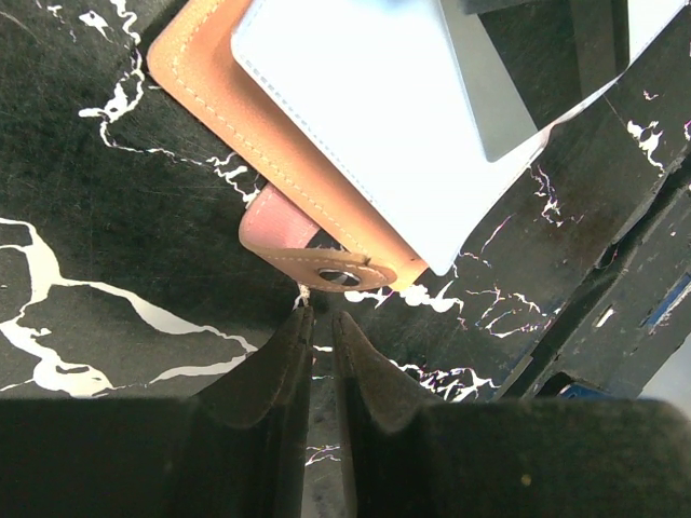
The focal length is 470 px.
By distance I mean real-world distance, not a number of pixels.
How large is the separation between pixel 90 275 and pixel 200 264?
2.7 centimetres

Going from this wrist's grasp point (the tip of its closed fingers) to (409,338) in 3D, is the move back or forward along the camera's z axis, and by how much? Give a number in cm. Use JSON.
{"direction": "forward", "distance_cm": 3.2}

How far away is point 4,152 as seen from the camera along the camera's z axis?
0.300 feet

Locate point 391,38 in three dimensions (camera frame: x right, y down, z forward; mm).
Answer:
(11, -54, 114)

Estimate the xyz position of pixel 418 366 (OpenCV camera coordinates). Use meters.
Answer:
(0.030, 0.044, 0.192)

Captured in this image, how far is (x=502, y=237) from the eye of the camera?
178mm

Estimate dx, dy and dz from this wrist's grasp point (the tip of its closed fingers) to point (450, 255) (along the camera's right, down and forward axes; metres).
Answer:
(0.042, -0.020, 0.002)

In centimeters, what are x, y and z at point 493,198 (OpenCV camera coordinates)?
(4.8, -2.0, 15.3)

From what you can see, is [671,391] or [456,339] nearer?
[456,339]

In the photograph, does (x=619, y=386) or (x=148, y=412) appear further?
(x=619, y=386)

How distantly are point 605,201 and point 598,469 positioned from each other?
19.4cm

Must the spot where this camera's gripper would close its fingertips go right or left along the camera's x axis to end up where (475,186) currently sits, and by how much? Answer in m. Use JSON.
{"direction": "right", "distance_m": 0.049}

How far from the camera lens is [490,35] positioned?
125mm

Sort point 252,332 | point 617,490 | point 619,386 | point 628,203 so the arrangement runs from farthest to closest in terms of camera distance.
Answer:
point 619,386
point 628,203
point 252,332
point 617,490

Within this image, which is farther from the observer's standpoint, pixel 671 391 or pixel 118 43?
pixel 671 391

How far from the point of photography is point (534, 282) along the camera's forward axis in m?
0.202

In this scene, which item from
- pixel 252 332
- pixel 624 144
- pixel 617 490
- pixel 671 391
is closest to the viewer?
pixel 617 490

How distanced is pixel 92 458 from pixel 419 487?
27 millimetres

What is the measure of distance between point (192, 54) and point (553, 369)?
0.792 feet

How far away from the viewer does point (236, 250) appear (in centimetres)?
12.7

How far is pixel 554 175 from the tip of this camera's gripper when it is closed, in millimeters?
102

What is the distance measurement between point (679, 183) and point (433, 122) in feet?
0.559

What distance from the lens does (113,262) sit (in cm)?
11.2

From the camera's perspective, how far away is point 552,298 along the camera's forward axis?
0.703 ft

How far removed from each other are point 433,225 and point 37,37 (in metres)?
0.107

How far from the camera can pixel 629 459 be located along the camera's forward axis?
0.102ft

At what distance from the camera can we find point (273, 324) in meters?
0.146
